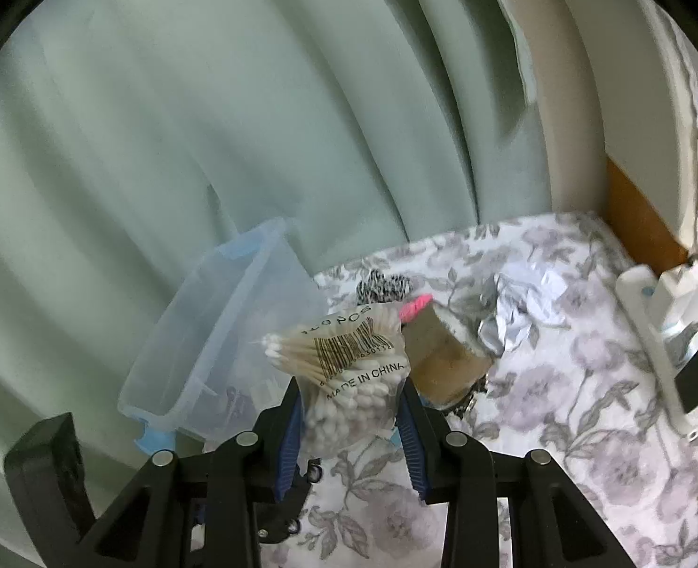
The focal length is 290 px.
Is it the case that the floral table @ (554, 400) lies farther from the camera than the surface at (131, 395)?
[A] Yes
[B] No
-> B
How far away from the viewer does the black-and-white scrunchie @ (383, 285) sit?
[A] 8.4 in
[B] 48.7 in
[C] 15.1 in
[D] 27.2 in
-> C
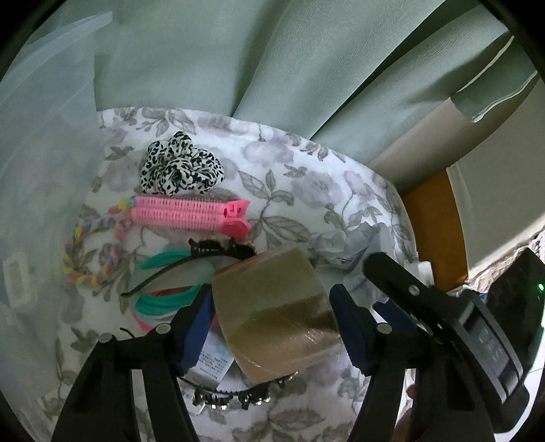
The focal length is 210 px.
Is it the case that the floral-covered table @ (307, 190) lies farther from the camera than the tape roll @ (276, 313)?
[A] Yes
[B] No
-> A
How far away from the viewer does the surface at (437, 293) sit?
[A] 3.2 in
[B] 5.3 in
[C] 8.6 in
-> A
